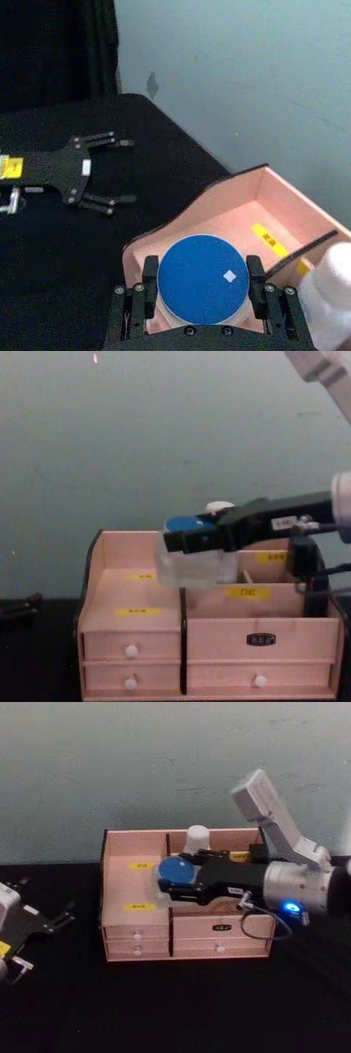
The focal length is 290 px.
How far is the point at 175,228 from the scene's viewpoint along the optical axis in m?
0.32

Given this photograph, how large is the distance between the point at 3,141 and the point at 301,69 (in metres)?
0.57

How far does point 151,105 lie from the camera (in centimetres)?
77.0

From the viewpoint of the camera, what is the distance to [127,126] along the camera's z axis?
2.231 ft

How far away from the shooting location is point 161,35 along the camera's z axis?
0.64 metres

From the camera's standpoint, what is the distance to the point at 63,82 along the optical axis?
890mm

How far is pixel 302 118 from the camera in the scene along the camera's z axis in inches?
15.02

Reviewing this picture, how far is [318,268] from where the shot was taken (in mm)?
185

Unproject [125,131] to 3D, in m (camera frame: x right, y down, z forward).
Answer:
(-0.113, -0.101, 0.661)

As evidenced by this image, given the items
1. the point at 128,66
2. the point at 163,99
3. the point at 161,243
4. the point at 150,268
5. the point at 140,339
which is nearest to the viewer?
the point at 140,339

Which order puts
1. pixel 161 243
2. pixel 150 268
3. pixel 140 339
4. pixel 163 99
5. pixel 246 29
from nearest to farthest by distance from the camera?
pixel 140 339 → pixel 150 268 → pixel 161 243 → pixel 246 29 → pixel 163 99

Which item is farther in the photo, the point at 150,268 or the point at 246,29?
the point at 246,29

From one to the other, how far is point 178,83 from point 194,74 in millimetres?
71

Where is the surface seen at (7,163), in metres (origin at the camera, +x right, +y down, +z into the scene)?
(-0.182, -0.013, 0.318)

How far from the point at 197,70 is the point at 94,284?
425 millimetres

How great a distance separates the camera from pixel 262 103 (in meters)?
0.44

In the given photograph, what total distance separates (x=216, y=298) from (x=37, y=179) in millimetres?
243

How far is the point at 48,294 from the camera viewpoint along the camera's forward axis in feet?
1.14

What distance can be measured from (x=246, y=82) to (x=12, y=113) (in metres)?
0.56

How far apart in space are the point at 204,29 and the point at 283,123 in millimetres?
232

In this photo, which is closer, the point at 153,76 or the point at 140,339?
the point at 140,339

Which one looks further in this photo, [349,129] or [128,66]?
[128,66]

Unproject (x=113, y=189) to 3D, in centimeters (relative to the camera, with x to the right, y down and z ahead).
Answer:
(-10.6, 2.5, 50.2)
